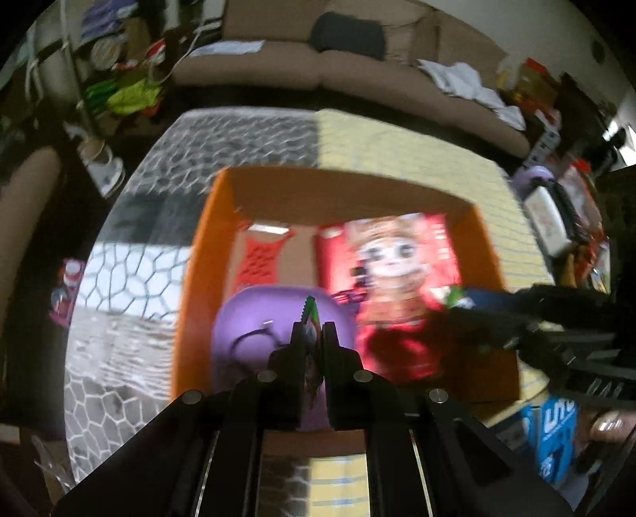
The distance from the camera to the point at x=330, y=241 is 27 centimetres.
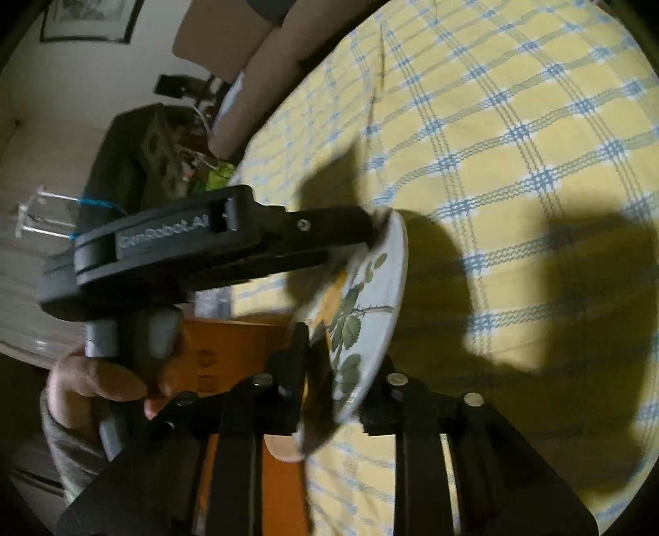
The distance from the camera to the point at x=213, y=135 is 97 centimetres.
